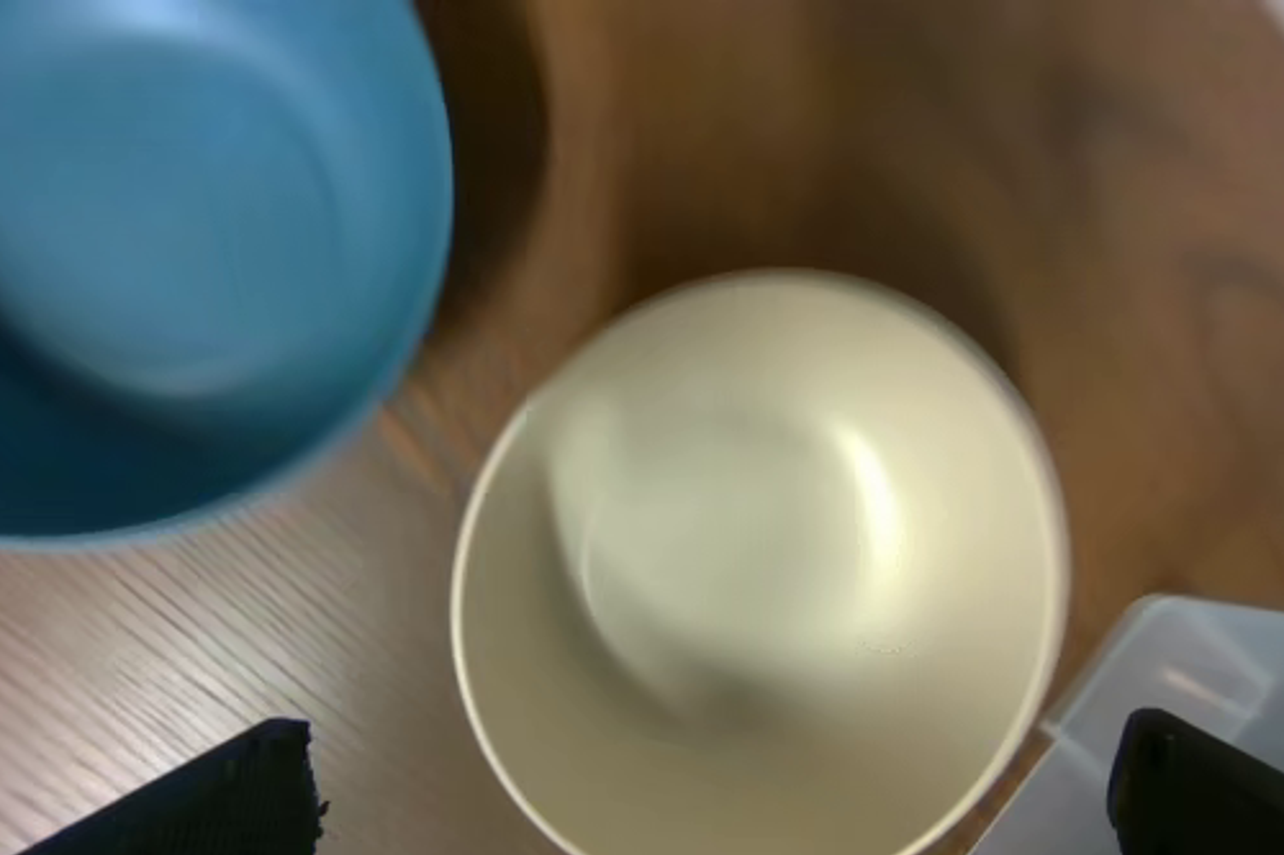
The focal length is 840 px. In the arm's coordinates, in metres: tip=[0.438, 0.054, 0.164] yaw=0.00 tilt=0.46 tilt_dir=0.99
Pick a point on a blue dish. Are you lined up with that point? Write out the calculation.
Blue dish: pixel (163, 163)
Spot straight below the gripper: (554, 533)
Gap right in the picture ≈ -0.106 m
Gap up in the picture ≈ 0.104 m
Picture right, in the arm's axes = (cos(yaw), sin(yaw)) = (cos(0.00), sin(0.00)) = (1.000, 0.000)
Picture up, in the arm's axes = (-sin(yaw), cos(yaw)) = (0.000, 1.000)
Move = gap right * picture right + gap up * picture up = -0.106 * (1.000, 0.000) + 0.104 * (0.000, 1.000) = (-0.106, 0.104) m
Target = tip + move = (0.438, 0.054) + (-0.106, 0.104) = (0.332, 0.158) m
Distance to move = sqrt((-0.106)^2 + 0.104^2) = 0.148 m
Lined up (within 0.02 m)? 0.148 >= 0.02, so no
